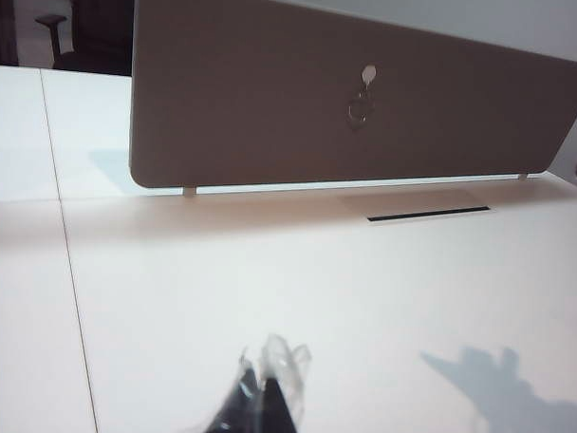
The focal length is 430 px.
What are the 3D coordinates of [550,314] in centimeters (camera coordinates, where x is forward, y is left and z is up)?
(68.8, -42.3, -15.8)

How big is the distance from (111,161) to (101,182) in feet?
0.290

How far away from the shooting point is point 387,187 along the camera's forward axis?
100.1 cm

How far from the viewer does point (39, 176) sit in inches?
28.89

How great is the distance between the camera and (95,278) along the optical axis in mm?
552

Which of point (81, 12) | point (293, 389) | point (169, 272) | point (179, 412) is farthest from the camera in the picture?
point (81, 12)

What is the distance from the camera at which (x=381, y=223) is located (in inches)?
33.15

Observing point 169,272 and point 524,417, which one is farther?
point 169,272

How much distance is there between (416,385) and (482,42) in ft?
2.336

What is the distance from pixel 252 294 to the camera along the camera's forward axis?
584 mm

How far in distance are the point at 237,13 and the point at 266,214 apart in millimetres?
329

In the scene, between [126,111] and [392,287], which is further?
[126,111]

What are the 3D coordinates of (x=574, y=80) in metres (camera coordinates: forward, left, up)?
(1.088, -0.734, 0.349)

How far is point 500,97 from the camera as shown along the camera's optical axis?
39.09 inches

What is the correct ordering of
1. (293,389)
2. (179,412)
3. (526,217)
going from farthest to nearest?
1. (526,217)
2. (293,389)
3. (179,412)

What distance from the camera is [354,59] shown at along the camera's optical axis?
0.757 m

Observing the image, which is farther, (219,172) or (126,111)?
(126,111)

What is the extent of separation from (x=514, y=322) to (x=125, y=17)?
291.8 cm

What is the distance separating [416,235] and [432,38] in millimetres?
376

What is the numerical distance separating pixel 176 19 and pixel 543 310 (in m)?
0.712

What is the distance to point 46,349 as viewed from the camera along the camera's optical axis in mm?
448

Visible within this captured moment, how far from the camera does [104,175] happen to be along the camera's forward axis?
0.782m

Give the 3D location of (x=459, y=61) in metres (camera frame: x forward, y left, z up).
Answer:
(0.874, -0.350, 0.317)
